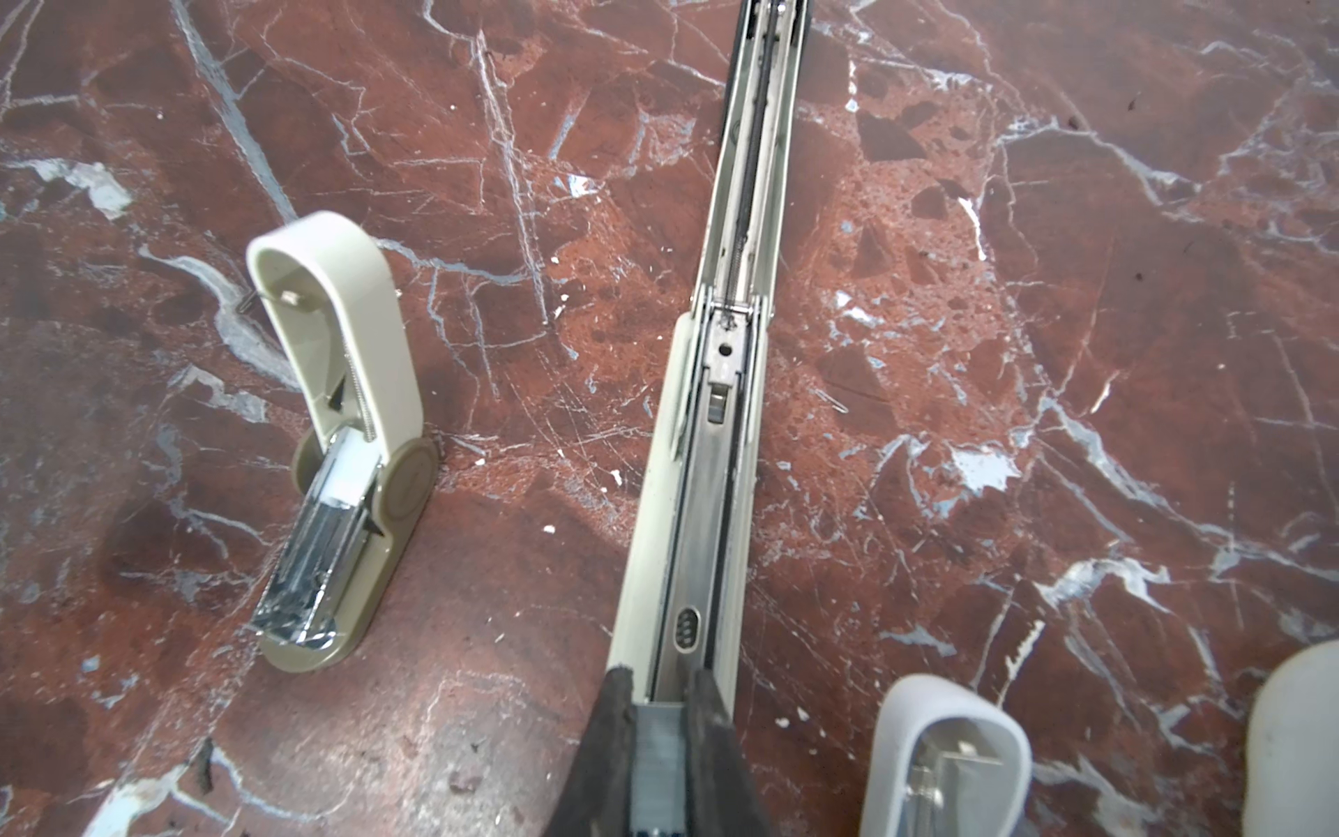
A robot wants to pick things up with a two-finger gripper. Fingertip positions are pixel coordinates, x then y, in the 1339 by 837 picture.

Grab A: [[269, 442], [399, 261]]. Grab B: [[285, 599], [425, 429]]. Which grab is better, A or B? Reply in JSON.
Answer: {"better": "A", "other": "too_narrow"}

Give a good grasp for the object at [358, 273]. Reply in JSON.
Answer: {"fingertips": [[250, 299], [469, 432]]}

